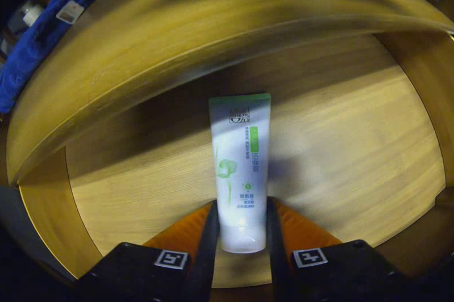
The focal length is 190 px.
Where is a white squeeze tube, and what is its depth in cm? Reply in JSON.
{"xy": [240, 112], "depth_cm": 13.3}
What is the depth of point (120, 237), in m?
0.173
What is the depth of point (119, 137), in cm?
17.0
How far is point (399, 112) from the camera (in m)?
0.137
